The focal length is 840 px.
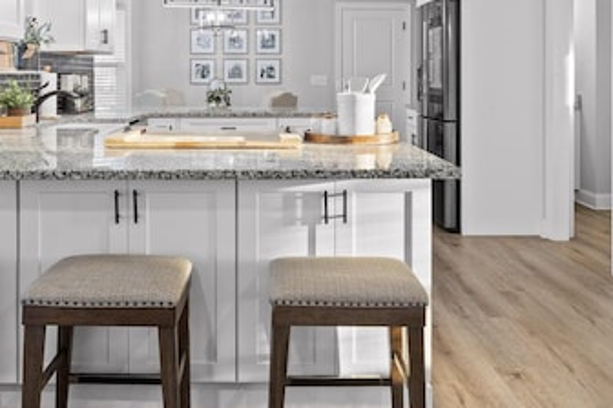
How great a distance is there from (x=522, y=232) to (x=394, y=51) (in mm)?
3849

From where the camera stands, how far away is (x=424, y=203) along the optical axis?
286cm

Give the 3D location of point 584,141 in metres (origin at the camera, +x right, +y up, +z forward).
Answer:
(2.59, 0.59, 7.95)

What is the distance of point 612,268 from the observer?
5.29 meters

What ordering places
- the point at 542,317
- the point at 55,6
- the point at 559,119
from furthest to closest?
the point at 559,119
the point at 55,6
the point at 542,317

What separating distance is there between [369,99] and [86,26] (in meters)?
2.65

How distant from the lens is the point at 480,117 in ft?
20.9

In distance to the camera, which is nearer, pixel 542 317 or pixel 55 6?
pixel 542 317

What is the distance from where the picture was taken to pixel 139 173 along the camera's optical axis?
2.55 m

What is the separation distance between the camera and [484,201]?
21.2 ft

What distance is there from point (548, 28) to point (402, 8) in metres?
3.63

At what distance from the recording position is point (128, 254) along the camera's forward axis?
2773 mm

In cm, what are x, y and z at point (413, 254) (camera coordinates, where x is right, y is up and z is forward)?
(36, -17, 288)

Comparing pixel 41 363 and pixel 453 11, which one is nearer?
pixel 41 363

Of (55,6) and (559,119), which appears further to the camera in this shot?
(559,119)

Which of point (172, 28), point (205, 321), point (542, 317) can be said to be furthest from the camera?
point (172, 28)

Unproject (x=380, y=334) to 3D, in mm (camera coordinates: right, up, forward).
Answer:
(248, -439, 2908)

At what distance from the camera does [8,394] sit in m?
2.91

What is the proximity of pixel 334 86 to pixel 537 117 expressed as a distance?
3.73 metres

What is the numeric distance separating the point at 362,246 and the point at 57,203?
1.03m

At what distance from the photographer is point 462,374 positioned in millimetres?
3435

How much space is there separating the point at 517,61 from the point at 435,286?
7.39ft

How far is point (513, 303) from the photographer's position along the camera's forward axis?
4.54 m
